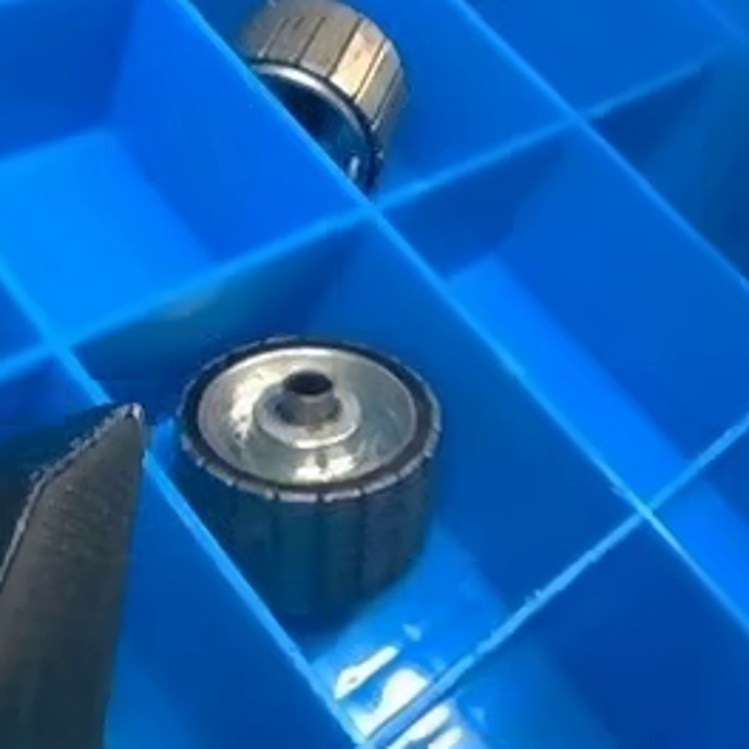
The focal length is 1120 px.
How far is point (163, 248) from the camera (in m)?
0.192
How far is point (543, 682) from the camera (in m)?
0.165
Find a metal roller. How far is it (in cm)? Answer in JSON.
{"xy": [327, 63], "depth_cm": 18.5}
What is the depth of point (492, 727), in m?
0.159
